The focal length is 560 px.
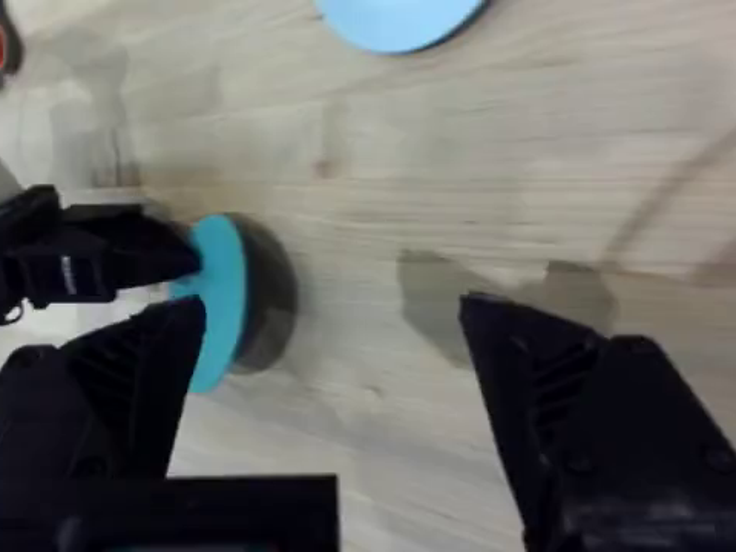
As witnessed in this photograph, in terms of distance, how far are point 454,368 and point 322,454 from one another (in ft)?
0.368

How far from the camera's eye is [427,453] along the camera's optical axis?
31.1cm

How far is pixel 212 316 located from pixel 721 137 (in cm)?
28.3

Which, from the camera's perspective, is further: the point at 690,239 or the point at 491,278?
the point at 491,278

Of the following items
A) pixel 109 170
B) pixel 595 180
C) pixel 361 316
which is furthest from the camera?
pixel 109 170

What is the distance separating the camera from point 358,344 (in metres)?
0.327

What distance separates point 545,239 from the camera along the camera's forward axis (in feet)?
0.866

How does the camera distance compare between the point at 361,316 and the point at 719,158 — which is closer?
the point at 719,158

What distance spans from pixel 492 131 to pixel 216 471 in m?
0.307

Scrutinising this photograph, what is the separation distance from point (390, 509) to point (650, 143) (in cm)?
23.5

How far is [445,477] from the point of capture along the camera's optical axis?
30.7 centimetres

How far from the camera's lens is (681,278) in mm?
237

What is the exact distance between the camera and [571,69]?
249 mm

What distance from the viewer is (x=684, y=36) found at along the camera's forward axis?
0.743 feet

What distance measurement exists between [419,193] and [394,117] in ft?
0.140

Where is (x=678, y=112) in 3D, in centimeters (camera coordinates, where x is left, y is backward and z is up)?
(-12.3, -23.1, 6.5)

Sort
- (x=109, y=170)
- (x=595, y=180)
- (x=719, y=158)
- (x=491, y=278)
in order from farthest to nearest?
(x=109, y=170), (x=491, y=278), (x=595, y=180), (x=719, y=158)

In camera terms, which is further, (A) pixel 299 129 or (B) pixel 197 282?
(B) pixel 197 282

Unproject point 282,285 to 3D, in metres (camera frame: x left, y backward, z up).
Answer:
(0.054, -0.352, -0.006)

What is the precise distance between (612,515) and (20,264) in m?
0.331

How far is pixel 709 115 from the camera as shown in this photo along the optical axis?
0.226 m

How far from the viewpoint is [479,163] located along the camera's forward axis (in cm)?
27.5

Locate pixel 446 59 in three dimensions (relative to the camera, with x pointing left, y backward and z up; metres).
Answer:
(-0.038, -0.277, 0.107)
